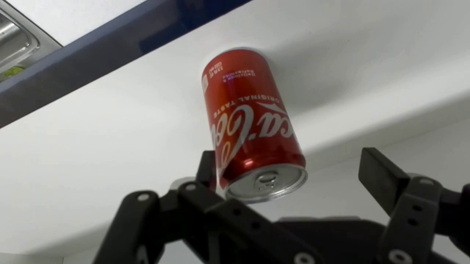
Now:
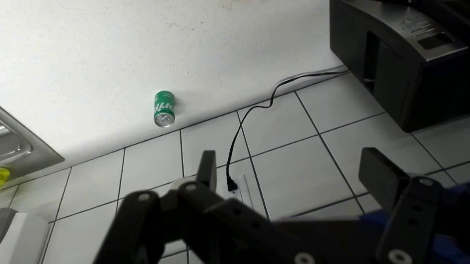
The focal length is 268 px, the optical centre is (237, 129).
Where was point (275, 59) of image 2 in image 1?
out of view
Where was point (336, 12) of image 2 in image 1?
out of view
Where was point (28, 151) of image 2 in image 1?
[36, 46]
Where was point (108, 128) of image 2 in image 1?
[107, 13]
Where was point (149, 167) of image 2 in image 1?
hidden
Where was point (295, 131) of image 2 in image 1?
out of view
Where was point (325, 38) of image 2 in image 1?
out of view
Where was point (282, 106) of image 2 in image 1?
out of view
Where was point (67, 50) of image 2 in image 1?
out of view
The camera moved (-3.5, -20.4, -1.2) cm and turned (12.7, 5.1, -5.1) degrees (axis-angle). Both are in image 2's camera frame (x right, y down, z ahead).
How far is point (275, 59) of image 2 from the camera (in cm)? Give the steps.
In image 1: out of view, so can't triangulate
Estimated depth ≈ 79.3 cm
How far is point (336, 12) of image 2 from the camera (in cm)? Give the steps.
In image 1: out of view, so can't triangulate
Estimated depth ≈ 68.7 cm
